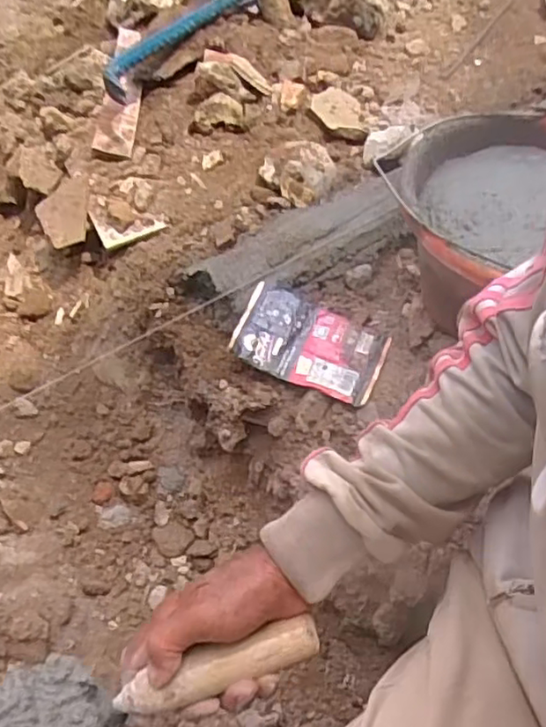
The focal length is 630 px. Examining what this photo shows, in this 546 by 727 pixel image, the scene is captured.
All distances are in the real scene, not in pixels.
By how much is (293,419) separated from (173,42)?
23.09 inches

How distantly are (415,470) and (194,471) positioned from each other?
0.416 meters

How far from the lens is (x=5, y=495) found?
2.527ft

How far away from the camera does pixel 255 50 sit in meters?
0.963

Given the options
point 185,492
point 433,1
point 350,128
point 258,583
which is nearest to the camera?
point 258,583

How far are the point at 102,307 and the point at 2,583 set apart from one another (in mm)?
358

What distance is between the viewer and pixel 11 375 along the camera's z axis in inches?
34.65

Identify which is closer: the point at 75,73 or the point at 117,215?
the point at 117,215

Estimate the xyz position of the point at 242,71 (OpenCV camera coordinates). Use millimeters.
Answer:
(-42, -423, 928)

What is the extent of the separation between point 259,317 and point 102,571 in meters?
0.344

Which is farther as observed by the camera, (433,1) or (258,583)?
(433,1)

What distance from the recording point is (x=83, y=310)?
0.873 meters

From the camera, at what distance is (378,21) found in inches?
40.41

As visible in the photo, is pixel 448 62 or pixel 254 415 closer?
pixel 254 415

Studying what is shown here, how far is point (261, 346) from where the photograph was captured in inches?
26.77

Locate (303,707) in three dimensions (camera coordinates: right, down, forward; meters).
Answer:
(0.033, 0.360, 0.646)

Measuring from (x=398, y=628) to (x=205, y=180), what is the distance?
603mm

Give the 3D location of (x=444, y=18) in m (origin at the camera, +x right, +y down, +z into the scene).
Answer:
(0.304, -0.609, 1.102)

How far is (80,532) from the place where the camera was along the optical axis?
0.757 meters

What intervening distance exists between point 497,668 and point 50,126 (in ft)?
2.865

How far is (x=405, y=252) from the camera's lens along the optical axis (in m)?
0.784

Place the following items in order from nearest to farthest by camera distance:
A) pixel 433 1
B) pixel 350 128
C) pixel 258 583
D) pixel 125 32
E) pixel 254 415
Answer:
pixel 258 583 < pixel 254 415 < pixel 350 128 < pixel 125 32 < pixel 433 1

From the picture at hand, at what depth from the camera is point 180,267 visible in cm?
76.6
